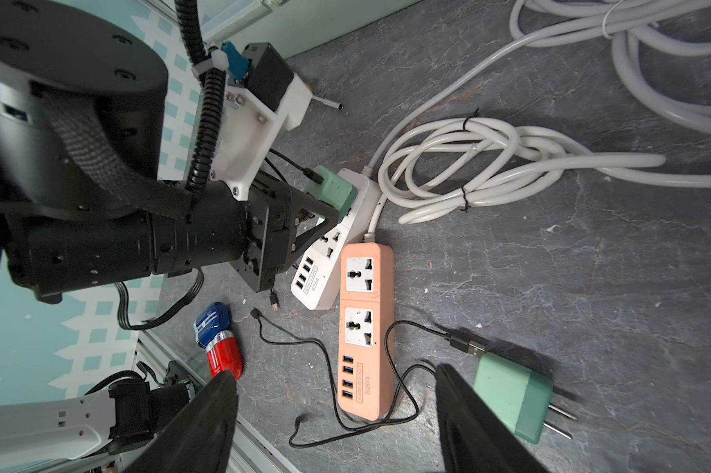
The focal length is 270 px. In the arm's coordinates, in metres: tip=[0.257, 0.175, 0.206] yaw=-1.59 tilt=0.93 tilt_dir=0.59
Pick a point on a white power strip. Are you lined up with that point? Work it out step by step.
White power strip: pixel (318, 281)
Where the gripper would land if lowered straight down: (333, 393)
Error right in the picture: about -0.147 m
Error up in the picture: about 0.058 m
Picture right, in the arm's axes = (cos(yaw), sin(yaw)) = (cos(-1.59), sin(-1.59)) = (-0.019, -1.000)
Picture up, in the arm's axes = (-sin(yaw), cos(yaw)) = (1.000, -0.019)
Move = error right * picture right + error up * picture up = -0.147 * (-0.019, -1.000) + 0.058 * (1.000, -0.019) = (0.061, 0.146) m
New position = tip + move = (0.257, 0.175) + (0.061, 0.146) = (0.318, 0.321) m
Length of the move = sqrt(0.061^2 + 0.146^2) = 0.158 m
Lined up (within 0.02 m)? 0.158 >= 0.02, so no
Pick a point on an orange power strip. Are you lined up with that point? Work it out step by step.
Orange power strip: pixel (367, 378)
Where the gripper would land if lowered straight down: (333, 393)
Error right in the picture: about -0.086 m (measured in the arm's xy plane; from this camera angle, the point appears right of the landing spot)
Error up in the picture: about -0.033 m (measured in the arm's xy plane; from this camera angle, the point appears above the landing spot)
Picture right, in the arm's axes = (cos(yaw), sin(yaw)) = (cos(-1.59), sin(-1.59)) = (-0.019, -1.000)
Picture up, in the arm's axes = (-sin(yaw), cos(yaw)) = (1.000, -0.019)
Move = error right * picture right + error up * picture up = -0.086 * (-0.019, -1.000) + (-0.033) * (1.000, -0.019) = (-0.031, 0.087) m
New position = tip + move = (0.257, 0.175) + (-0.031, 0.087) = (0.226, 0.262) m
Length of the move = sqrt((-0.031)^2 + 0.087^2) = 0.092 m
Lined up (within 0.02 m)? 0.092 >= 0.02, so no
